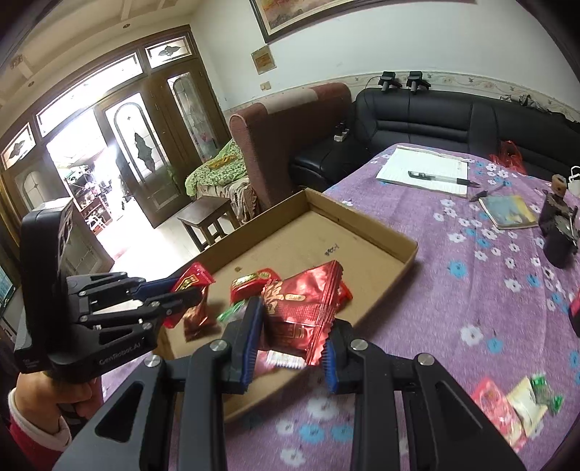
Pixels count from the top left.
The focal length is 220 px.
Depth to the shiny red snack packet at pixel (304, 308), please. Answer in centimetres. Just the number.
9.7
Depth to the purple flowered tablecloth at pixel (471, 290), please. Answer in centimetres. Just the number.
18.4
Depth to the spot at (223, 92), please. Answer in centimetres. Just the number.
253.1
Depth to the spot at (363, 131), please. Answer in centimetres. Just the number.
129.8
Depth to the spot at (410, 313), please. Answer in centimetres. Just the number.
19.8
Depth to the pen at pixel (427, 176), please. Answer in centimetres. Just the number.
36.2
